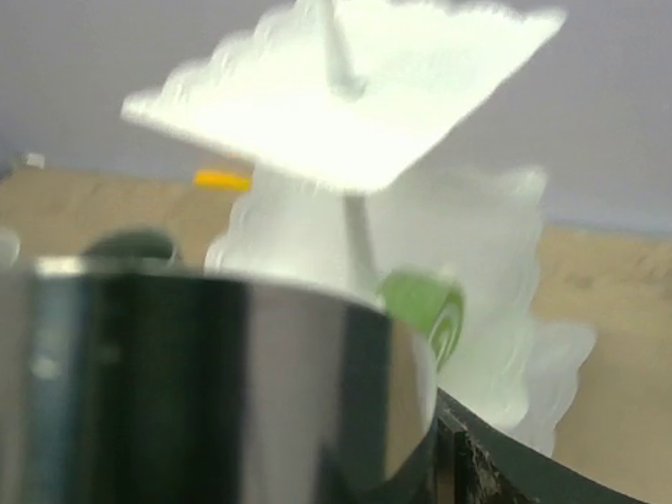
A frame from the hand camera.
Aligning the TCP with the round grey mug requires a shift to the left.
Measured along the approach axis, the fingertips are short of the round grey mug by 0.311m.
